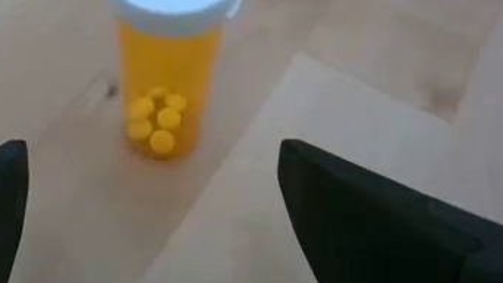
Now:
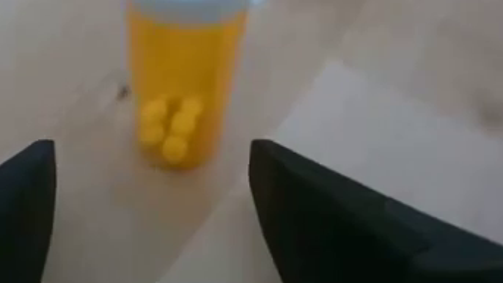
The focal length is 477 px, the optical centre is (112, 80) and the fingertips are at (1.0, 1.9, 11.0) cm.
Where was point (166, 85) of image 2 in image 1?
[153, 87]
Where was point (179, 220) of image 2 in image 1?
[168, 206]
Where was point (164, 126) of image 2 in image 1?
[152, 122]
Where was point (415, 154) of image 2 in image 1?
[377, 137]
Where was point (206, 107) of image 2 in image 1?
[189, 103]
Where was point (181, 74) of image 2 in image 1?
[165, 77]
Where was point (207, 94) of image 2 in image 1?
[190, 93]
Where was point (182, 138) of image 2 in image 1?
[168, 132]
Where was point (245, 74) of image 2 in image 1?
[223, 67]
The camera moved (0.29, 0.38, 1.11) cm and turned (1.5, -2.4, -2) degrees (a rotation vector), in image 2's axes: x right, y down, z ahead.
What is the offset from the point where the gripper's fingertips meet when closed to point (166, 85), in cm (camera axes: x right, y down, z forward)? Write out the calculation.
Same point in image 1: (153, 87)
Lens distortion: small
Without the rotation = (153, 87) rotated by (-1.5, 2.4, 2) degrees = (173, 101)
Disparity in y = 101 − 85 = 16 px
Pixels from centre = 101 − 80 = 21 px
Depth = (focal length × move down − pixels from centre × move ahead) / disparity = (477 × 0.38 − 21 × 1.11) / 16 = (181.26 − 23.31) / 16 = 157.95 / 16 = 9.9 cm
Right of the camera = (x − centre x) × depth / focal length = (166 − 112) × 9.9 / 477 = 1.1 cm
Down from the camera = (y − centre y) × depth / focal length = (85 − 80) × 9.9 / 477 = 0.1 cm
Offset = (right, down, depth) − fingertips = (1.1, 0.1, 9.9) − (1.0, 1.9, 11.0) = (0.1, -1.8, -1.1) cm
Between the fingers? no
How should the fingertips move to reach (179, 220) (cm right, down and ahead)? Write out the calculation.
Same point in image 1: (168, 206)
Lens distortion: small
Without the rotation = (168, 206) rotated by (-1.5, 2.4, 2) degrees = (184, 222)
Disparity in x = 184 − 179 = 5 px, too small to triangulate
Depth by eye ≈ 11.4 cm
Right of the camera = (x − centre x) × depth / focal length = (179 − 112) × 11.4 / 477 = 1.6 cm
Down from the camera = (y − centre y) × depth / focal length = (220 − 80) × 11.4 / 477 = 3.3 cm
Offset = (right, down, depth) − fingertips = (1.6, 3.3, 11.4) − (1.0, 1.9, 11.0) = (0.6, 1.4, 0.4) cm
Between the fingers? maybe
